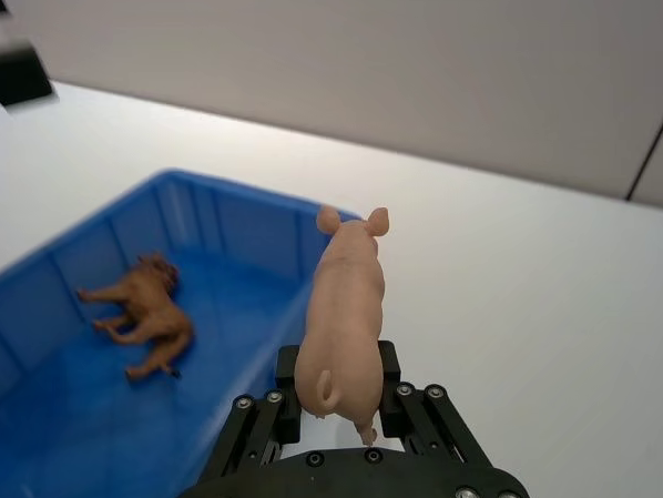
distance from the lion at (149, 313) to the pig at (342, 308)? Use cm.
18.0 centimetres

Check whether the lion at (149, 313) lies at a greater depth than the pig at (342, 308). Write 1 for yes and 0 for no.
1

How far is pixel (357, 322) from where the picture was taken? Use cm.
15.6 centimetres

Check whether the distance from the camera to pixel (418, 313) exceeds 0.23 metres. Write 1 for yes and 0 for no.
1

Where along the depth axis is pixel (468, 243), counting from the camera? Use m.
0.393 metres

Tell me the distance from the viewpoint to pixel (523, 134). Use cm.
46.7 centimetres

